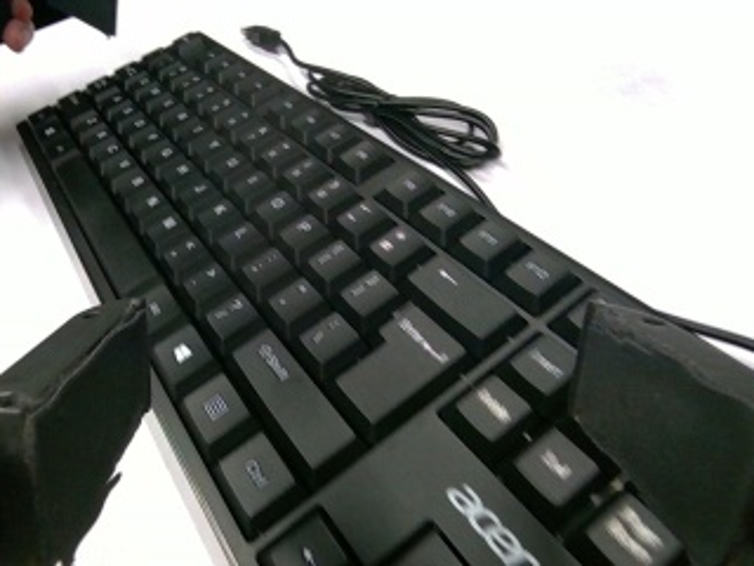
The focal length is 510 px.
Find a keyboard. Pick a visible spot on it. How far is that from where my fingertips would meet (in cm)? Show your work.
Where the fingertips would meet: pixel (348, 322), depth ≈ 11.2 cm
Keyboard: pixel (366, 312), depth ≈ 15.4 cm
Ahead = object depth - fingertip depth = 15.4 - 11.2 = 4.2 cm
Right of the fingertips ≈ 0.9 cm
Down from the fingertips ≈ 0.0 cm
Total distance = √(ahead² + right² + down²) = √(4.2² + 0.9² + 0.0²) = 4.3 cm
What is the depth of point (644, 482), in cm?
7.5
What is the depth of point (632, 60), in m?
0.244
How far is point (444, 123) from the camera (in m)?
0.237
